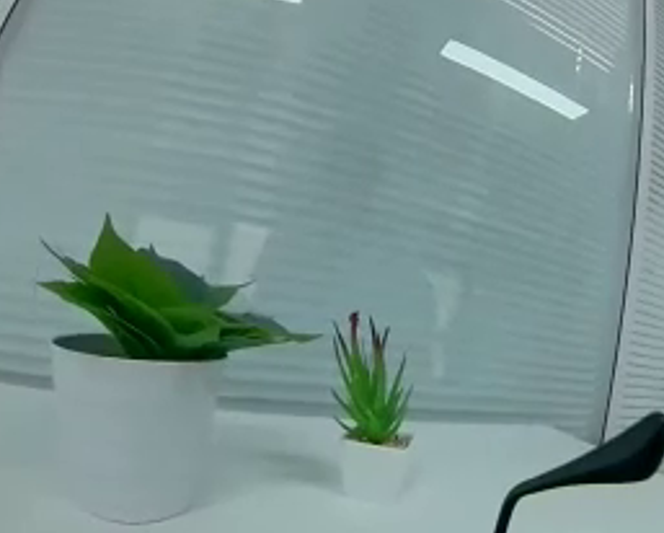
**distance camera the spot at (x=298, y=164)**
About 53.3 centimetres.

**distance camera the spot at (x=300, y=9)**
About 55.2 centimetres.

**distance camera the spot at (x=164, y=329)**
About 21.0 centimetres.

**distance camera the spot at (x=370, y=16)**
About 56.4 centimetres.

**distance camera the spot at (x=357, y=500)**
About 26.0 centimetres.

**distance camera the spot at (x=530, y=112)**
About 58.6 centimetres.

